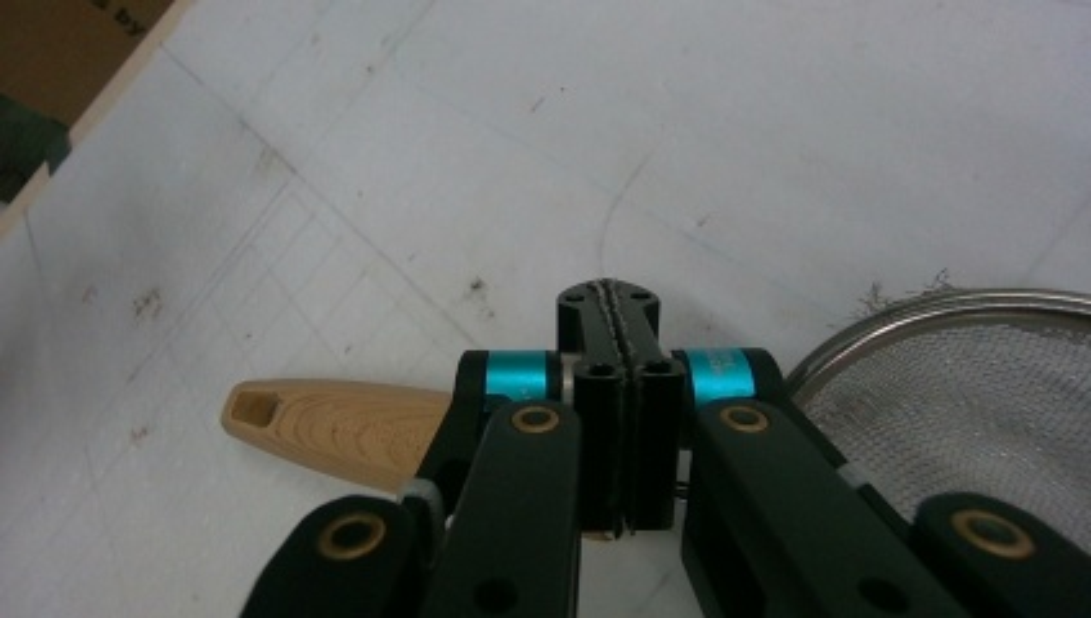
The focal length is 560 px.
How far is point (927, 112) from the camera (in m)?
0.110
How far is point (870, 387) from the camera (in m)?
0.097
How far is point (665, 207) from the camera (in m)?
0.129
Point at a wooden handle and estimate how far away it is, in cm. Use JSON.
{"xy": [346, 428], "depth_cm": 11.6}
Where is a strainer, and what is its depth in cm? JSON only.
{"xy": [945, 390], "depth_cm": 9.2}
